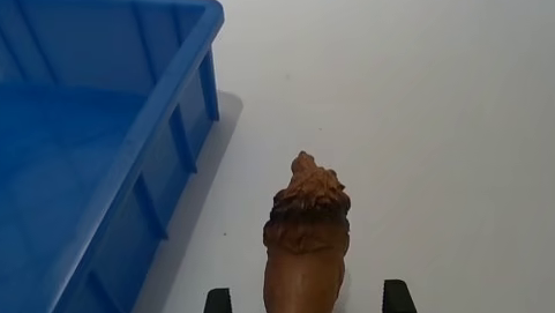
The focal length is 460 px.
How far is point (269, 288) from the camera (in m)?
0.168
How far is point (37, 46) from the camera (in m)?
0.286
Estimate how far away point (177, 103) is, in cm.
20.5
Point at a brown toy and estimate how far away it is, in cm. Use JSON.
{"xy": [305, 230], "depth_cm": 16.9}
